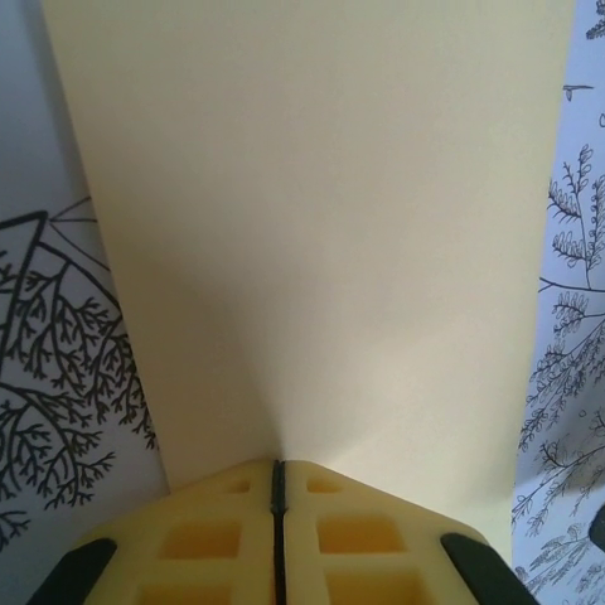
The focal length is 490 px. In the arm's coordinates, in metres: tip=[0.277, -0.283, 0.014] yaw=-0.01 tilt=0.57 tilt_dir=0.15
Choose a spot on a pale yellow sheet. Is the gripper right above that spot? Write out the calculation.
Pale yellow sheet: pixel (318, 173)
Spot straight below the gripper: (274, 480)
Offset right in the image ~ 0.007 m
Offset up in the image ~ 0.057 m
Image right, in the arm's axes = (cos(yaw), sin(yaw)) = (cos(-0.01), sin(-0.01)) = (1.000, -0.010)
Image up, in the arm's axes = (-sin(yaw), cos(yaw)) = (0.010, 1.000)
Move = offset right * image right + offset up * image up = 0.007 * (1.000, -0.010) + 0.057 * (0.010, 1.000) = (0.008, 0.057) m
Goal = tip + move = (0.277, -0.283) + (0.008, 0.057) = (0.285, -0.226) m
Length of the move = sqrt(0.008**2 + 0.057**2) = 0.058 m
Lined up (within 0.02 m)? 0.058 >= 0.02, so no
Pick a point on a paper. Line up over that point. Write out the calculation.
Paper: pixel (595, 429)
Spot straight below the gripper: (274, 480)
Offset right in the image ~ 0.136 m
Offset up in the image ~ -0.042 m (measured in the arm's xy plane; from this camera angle, the point appears above the landing spot)
Image right, in the arm's axes = (cos(yaw), sin(yaw)) = (cos(-0.01), sin(-0.01)) = (1.000, -0.010)
Image up, in the arm's axes = (-sin(yaw), cos(yaw)) = (0.010, 1.000)
Move = offset right * image right + offset up * image up = 0.136 * (1.000, -0.010) + (-0.042) * (0.010, 1.000) = (0.136, -0.043) m
Goal = tip + move = (0.277, -0.283) + (0.136, -0.043) = (0.413, -0.326) m
Length of the move = sqrt(0.136**2 + (-0.043)**2) = 0.143 m
Already lined up (within 0.02 m)? 0.143 >= 0.02, so no
